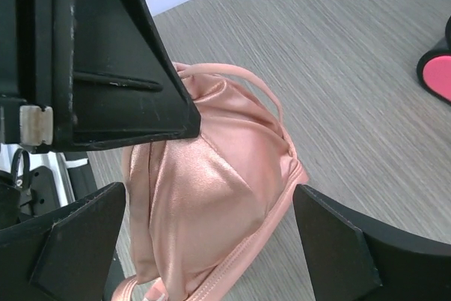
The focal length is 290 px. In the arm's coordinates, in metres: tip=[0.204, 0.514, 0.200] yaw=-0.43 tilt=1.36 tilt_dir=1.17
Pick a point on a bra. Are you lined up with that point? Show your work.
Bra: pixel (212, 203)
Where the gripper would land if it went straight down: (209, 197)
Error right in the picture ≈ 0.001 m
Error up in the picture ≈ -0.002 m
Picture right, in the arm's axes = (cos(yaw), sin(yaw)) = (cos(-0.43), sin(-0.43)) = (0.909, -0.417)
Picture up, in the arm's axes = (-sin(yaw), cos(yaw)) = (0.417, 0.909)
Move = error right × picture right + error up × picture up = 0.001 × (0.909, -0.417) + (-0.002) × (0.417, 0.909) = (0.000, -0.002) m
Target = tip + move = (0.204, 0.514) + (0.000, -0.002) = (0.204, 0.512) m
Distance to move = √(0.000² + (-0.002)²) = 0.002 m
Lined up (within 0.02 m)? 0.002 < 0.02, so yes
